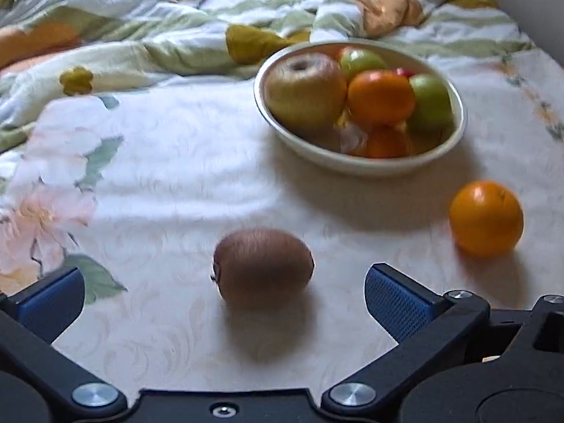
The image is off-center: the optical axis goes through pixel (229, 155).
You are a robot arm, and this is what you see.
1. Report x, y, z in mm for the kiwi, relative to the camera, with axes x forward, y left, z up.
[250, -21, -56]
